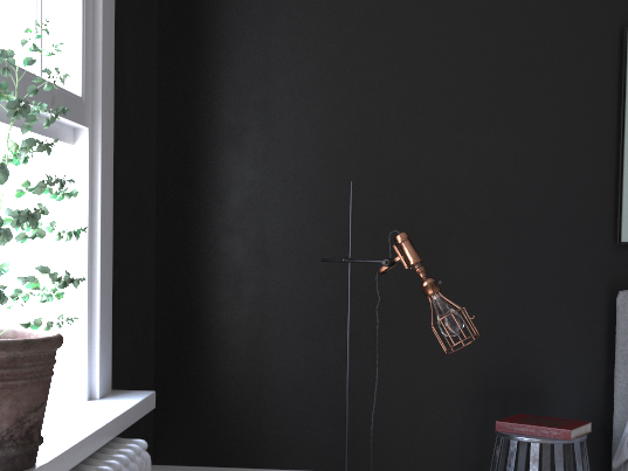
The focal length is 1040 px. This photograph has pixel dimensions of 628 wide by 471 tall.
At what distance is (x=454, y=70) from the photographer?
5.27 m

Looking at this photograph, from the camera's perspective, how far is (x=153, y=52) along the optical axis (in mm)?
5284

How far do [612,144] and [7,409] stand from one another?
362 centimetres

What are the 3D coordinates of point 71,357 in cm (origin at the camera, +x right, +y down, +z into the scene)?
(-88, 44, 372)

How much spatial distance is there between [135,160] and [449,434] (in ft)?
6.84

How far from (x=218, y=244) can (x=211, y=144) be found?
517mm

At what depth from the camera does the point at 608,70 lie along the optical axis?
5.22 m

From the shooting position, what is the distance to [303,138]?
5.31 metres

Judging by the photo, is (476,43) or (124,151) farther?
(476,43)

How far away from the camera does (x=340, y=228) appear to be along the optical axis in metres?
5.30

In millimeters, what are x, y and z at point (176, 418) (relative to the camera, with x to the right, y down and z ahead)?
(-720, 957, 5344)

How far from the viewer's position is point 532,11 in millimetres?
5249

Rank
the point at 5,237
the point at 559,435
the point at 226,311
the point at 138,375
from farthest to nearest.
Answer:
the point at 226,311
the point at 138,375
the point at 559,435
the point at 5,237

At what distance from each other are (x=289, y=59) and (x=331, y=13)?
0.31 m

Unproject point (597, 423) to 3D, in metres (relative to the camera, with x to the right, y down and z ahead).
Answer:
(1.42, 0.95, 5.21)

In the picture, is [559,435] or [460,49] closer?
[559,435]

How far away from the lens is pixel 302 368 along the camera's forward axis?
5.30m

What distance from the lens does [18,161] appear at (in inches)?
107

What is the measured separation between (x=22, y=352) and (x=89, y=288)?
1.26 m

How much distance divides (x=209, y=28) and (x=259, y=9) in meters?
0.27

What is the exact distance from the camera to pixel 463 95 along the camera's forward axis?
17.3 feet

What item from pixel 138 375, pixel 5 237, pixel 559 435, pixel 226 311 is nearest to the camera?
pixel 5 237

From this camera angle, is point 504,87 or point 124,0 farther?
point 504,87
